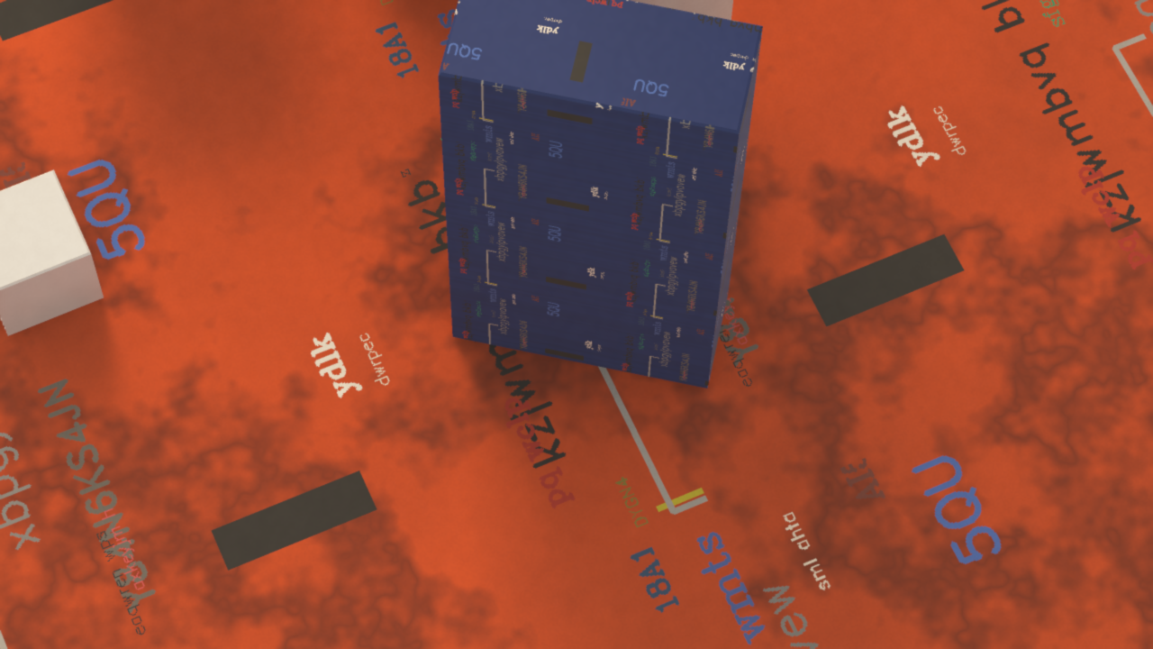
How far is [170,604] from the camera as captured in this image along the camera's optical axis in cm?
104.9

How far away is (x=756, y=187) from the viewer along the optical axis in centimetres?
111.9

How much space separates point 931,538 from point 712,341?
0.102 m

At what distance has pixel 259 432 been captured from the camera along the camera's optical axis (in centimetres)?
107.6

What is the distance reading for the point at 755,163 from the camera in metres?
1.123

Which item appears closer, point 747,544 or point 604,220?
point 604,220

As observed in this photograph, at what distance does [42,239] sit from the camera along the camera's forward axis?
1.067 metres

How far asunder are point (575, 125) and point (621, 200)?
0.045m

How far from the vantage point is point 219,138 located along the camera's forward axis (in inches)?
44.28

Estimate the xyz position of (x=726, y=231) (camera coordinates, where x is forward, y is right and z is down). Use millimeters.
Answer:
(975, 47, -29)

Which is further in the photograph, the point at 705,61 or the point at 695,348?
the point at 695,348

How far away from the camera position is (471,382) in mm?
1085

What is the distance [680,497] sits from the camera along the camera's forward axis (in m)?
1.068

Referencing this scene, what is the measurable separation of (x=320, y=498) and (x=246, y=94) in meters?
0.161

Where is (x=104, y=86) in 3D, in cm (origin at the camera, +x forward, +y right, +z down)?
(113.3, -17.1, -8.6)

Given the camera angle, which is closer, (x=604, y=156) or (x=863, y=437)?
(x=604, y=156)

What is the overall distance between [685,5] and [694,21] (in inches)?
5.32
